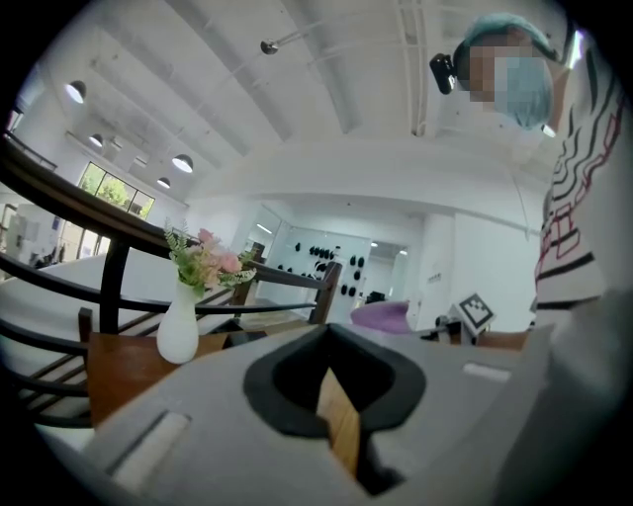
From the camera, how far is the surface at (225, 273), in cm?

30.4 centimetres

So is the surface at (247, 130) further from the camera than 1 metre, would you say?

yep

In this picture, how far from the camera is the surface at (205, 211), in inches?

145.3 inches

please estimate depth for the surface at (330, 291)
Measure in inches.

68.8 inches

